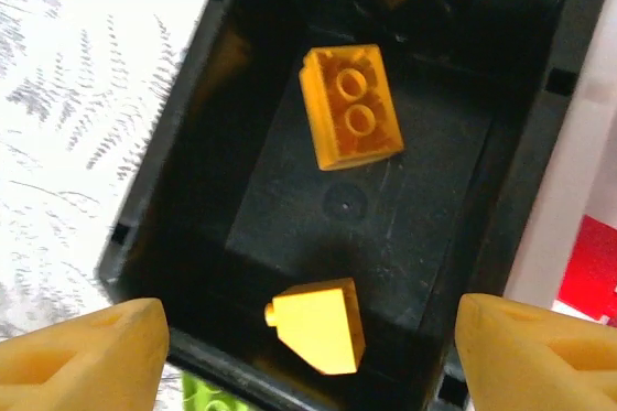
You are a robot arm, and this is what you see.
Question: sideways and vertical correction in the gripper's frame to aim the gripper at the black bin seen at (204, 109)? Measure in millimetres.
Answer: 37 mm to the left, 20 mm up

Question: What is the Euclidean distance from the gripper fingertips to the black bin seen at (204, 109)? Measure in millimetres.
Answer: 89 mm

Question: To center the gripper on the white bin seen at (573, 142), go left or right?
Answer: right

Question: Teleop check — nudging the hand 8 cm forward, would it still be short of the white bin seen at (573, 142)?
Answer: no

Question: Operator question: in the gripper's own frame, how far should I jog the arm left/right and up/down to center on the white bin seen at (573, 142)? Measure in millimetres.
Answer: 72 mm to the right, 25 mm up

